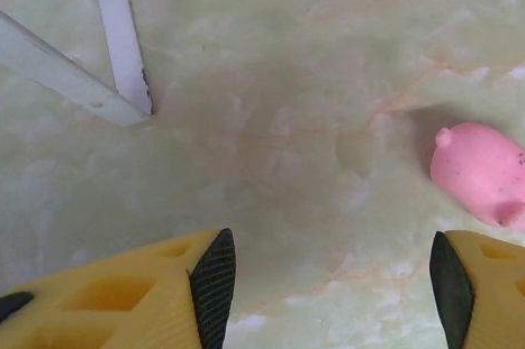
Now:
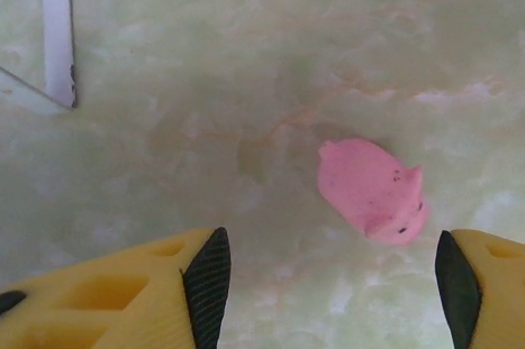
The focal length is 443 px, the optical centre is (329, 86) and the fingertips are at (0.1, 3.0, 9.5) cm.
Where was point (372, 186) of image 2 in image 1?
[498, 172]
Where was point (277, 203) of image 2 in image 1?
[385, 197]
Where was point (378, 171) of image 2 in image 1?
[502, 155]
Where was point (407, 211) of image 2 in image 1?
out of view
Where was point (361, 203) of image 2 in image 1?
[490, 191]
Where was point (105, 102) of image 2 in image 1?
[184, 106]
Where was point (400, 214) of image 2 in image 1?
out of view
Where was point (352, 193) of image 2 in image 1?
[479, 181]
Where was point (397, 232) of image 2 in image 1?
out of view
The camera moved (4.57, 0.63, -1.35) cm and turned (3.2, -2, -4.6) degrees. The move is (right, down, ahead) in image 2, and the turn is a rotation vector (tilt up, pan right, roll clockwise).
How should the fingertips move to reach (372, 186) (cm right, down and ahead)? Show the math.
Same point in image 1: (498, 172)
Lens distortion: small
Corrected for the turn = (498, 172) rotated by (-3.2, 2, 4.6) degrees = (510, 214)
Shift in x = 510 - 372 = 138 px
Pixels from centre = 510 - 329 = 181 px
Depth = (focal length * move right - pixels from centre * move ahead) / shift = (443 * 4.57 - 181 * (-1.35)) / 138 = (2024.51 - (-244.35)) / 138 = 2268.86 / 138 = 16.4 cm
Right of the camera = (x - centre x) * depth / focal length = (372 - 329) * 16.4 / 443 = 1.6 cm
Down from the camera = (y - centre y) * depth / focal length = (186 - 86) * 16.4 / 443 = 3.7 cm
Offset = (right, down, depth) - fingertips = (1.6, 3.7, 16.4) - (0.1, 3.0, 9.5) = (1.5, 0.7, 6.9) cm
Between the fingers? no
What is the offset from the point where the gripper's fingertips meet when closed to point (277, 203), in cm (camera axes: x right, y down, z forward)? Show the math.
Same point in image 1: (385, 197)
Lens distortion: small
Corrected for the turn = (385, 197) rotated by (-3.2, 2, 4.6) degrees = (392, 229)
Shift in x = 392 - 277 = 115 px
Pixels from centre = 392 - 329 = 63 px
Depth = (focal length * move right - pixels from centre * move ahead) / shift = (443 * 4.57 - 63 * (-1.35)) / 115 = (2024.51 - (-85.05)) / 115 = 2109.56 / 115 = 18.3 cm
Right of the camera = (x - centre x) * depth / focal length = (277 - 329) * 18.3 / 443 = -2.1 cm
Down from the camera = (y - centre y) * depth / focal length = (203 - 86) * 18.3 / 443 = 4.8 cm
Offset = (right, down, depth) - fingertips = (-2.1, 4.8, 18.3) - (0.1, 3.0, 9.5) = (-2.2, 1.8, 8.8) cm
Between the fingers? no
